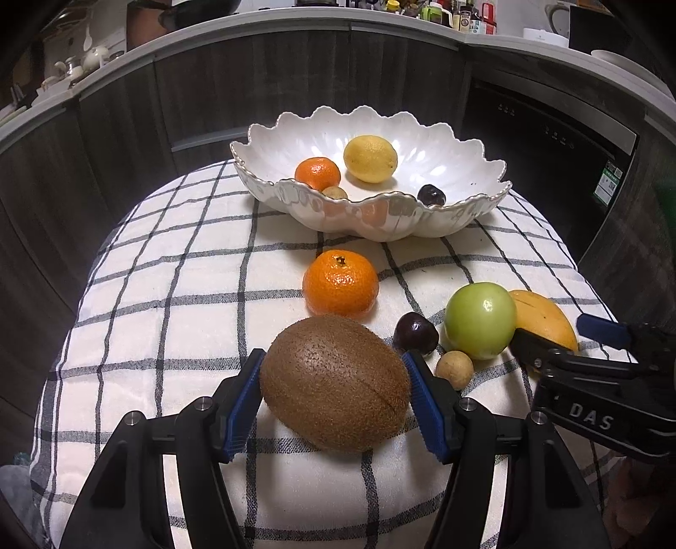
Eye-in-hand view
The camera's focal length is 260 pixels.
Compare the depth of the surface at column 222, row 127 and the surface at column 284, row 158. Which is farther? Answer: surface at column 222, row 127
Depth ordering question: the surface at column 309, row 165 in front of the surface at column 203, row 162 relative to the camera? True or false? Answer: True.
Depth estimate for the surface at column 193, row 96, please. In centimetres, please. Just the number. Answer: 54.4
How far does the surface at column 494, row 299 lie from the point of view of this shot? In centimetres, please. Just the number. Answer: 13.0
how far between the surface at column 193, row 96 and the surface at column 309, row 165
In centimetres, please. Just the number. Answer: 69.3
I want to know how far the surface at column 404, row 368 is from the camera. In centimetres, please. Just the number. Answer: 10.1
